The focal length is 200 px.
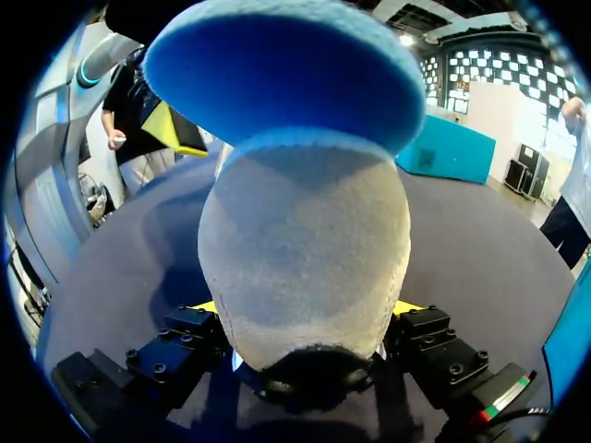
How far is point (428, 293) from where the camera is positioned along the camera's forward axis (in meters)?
0.137

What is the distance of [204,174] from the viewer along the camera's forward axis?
1.220 ft

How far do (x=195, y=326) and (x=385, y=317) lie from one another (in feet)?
0.239

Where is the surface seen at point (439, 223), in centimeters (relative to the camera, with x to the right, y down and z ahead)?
(17.8, -0.4, 22.2)

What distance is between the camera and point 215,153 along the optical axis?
0.523 metres

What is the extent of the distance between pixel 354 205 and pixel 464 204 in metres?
0.356

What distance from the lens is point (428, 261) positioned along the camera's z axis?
0.550 ft

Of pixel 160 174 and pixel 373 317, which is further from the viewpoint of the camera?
pixel 160 174

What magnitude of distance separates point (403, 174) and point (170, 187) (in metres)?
0.489

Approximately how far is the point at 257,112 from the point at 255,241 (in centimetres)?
3.5

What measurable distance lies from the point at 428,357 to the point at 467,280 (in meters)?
0.153

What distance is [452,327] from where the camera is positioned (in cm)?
10.7

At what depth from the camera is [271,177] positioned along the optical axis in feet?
0.162

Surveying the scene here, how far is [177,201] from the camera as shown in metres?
0.272

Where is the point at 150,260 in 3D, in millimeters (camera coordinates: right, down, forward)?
(-176, 38, 163)

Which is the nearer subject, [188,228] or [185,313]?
[185,313]

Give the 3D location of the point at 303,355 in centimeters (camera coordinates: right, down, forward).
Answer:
(-0.2, 4.1, 5.3)

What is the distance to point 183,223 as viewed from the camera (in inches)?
8.67

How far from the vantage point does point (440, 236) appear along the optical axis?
19.9cm

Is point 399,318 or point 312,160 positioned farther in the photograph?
point 399,318

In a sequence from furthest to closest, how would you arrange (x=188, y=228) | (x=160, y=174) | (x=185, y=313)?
(x=160, y=174) > (x=188, y=228) > (x=185, y=313)

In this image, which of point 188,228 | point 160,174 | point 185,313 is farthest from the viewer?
point 160,174

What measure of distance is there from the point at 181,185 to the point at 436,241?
0.441 m
